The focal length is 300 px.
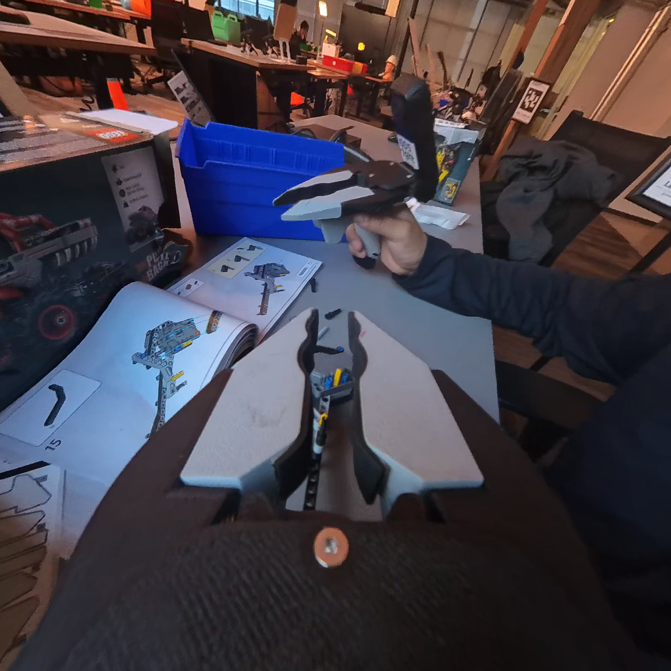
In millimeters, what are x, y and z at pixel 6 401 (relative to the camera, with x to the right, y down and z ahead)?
(-232, 47, 208)

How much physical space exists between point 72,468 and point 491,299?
0.453 metres

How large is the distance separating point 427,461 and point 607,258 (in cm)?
433.0

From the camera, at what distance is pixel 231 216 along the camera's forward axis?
42.6 cm

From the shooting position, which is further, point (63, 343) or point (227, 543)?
point (63, 343)

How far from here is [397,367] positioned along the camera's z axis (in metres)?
0.095

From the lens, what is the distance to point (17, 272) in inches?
7.52

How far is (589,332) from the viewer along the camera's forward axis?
14.21 inches

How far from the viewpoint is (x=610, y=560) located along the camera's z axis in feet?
0.767

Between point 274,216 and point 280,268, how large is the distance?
0.303ft

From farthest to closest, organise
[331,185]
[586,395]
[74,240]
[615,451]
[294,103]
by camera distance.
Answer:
1. [294,103]
2. [586,395]
3. [331,185]
4. [615,451]
5. [74,240]

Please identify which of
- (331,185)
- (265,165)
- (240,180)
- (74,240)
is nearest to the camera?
(74,240)

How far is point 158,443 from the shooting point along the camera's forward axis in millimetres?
71

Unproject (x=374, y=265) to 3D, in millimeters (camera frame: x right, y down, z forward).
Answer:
(60, -106, 453)

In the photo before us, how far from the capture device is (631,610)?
0.210m

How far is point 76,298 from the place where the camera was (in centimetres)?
23.6

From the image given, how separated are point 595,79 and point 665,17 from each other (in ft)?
2.511

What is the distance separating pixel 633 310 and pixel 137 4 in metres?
5.966

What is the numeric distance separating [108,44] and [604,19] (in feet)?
21.059

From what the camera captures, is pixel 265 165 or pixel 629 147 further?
pixel 629 147

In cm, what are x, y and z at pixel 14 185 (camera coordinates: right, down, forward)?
(-19.1, -8.9, 17.8)

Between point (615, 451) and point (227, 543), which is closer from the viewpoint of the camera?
point (227, 543)

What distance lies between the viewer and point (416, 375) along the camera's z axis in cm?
9.2
